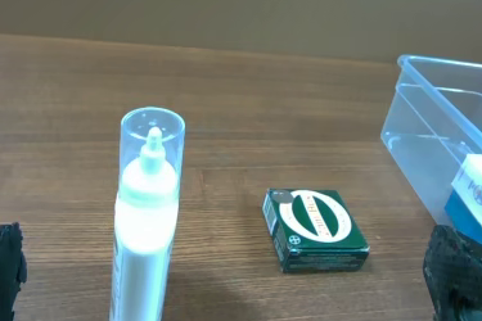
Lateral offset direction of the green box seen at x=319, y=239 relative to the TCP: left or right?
Right.

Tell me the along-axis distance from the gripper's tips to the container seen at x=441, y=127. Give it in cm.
Around 25.5 centimeters.

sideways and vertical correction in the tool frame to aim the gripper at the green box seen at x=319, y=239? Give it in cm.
Right by 6.7 centimeters, then down by 15.2 centimeters.

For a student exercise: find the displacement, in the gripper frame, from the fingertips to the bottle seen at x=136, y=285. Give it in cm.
Left by 4.1 centimeters, then down by 9.2 centimeters, then forward by 6.5 centimeters.

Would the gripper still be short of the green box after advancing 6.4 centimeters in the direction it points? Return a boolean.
True

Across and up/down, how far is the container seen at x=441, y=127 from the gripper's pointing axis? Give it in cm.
Right by 19.4 centimeters, then down by 11.6 centimeters.

